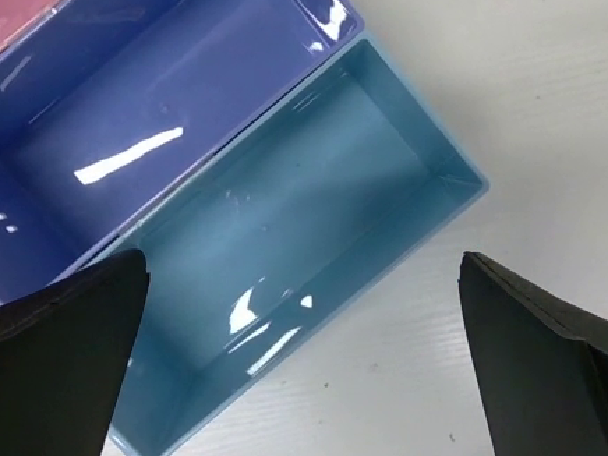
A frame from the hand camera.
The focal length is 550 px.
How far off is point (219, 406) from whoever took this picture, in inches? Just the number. 8.2
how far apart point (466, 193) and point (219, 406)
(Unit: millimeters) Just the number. 122
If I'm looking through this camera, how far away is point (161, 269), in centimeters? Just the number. 27.0
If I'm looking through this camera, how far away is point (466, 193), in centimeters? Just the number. 20.6
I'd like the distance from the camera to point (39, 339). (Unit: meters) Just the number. 0.098
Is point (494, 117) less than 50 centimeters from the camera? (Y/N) Y
